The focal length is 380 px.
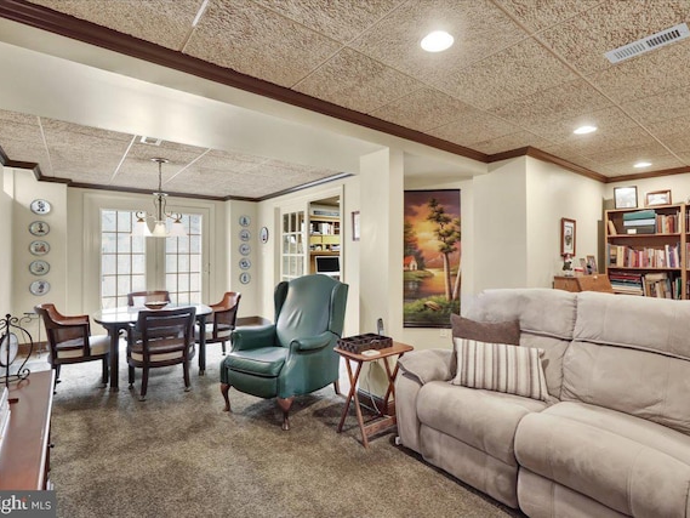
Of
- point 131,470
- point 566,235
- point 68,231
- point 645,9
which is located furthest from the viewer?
point 68,231

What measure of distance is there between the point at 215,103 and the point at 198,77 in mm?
181

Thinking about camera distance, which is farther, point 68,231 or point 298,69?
point 68,231

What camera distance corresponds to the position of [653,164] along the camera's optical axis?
428cm

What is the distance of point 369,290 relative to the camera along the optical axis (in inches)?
133

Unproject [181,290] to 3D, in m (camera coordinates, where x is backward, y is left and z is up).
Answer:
(-6.82, 2.84, -0.55)

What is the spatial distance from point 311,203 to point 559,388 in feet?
14.1

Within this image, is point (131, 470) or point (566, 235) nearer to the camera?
point (131, 470)

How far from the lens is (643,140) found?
3411 mm

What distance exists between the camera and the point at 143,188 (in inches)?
243

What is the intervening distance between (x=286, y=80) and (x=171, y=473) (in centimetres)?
248

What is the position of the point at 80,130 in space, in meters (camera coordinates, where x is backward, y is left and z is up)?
(-3.41, 2.27, 1.11)

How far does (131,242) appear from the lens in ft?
20.7

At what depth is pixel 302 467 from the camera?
235 cm

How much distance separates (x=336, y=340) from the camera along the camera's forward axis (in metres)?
3.30

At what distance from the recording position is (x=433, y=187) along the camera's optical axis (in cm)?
454

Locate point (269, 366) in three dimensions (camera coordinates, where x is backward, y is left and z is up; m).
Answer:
(-2.94, 0.57, -0.82)

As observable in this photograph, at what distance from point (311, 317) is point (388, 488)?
1651 mm

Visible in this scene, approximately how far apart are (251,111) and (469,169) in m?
2.36

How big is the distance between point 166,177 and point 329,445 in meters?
4.25

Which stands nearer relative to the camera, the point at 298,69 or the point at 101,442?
the point at 298,69

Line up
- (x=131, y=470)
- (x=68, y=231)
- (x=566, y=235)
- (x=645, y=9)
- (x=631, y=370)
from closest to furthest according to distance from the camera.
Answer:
(x=645, y=9) < (x=631, y=370) < (x=131, y=470) < (x=566, y=235) < (x=68, y=231)

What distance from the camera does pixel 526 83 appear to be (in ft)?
7.77
